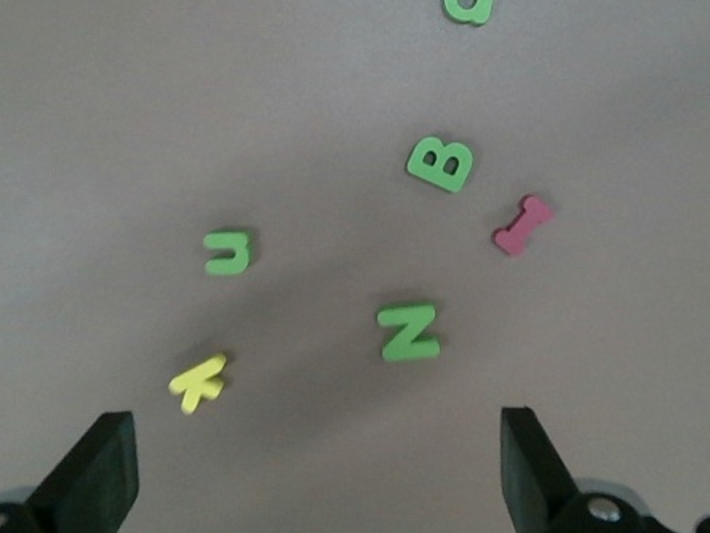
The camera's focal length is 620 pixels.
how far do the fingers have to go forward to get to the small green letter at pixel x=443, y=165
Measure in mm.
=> Only counting the approach direction, the small green letter at pixel x=443, y=165 is forward of the fingertip plane by 173 mm.
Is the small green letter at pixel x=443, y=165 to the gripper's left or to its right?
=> The side of the gripper that the small green letter at pixel x=443, y=165 is on is the right.
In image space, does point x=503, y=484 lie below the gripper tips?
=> Yes.
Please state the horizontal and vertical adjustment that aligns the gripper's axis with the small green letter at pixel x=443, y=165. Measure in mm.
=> The sideways and vertical offset from the gripper's axis to the small green letter at pixel x=443, y=165 is 57 mm right and 55 mm up.
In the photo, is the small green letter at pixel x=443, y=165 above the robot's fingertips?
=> Yes.
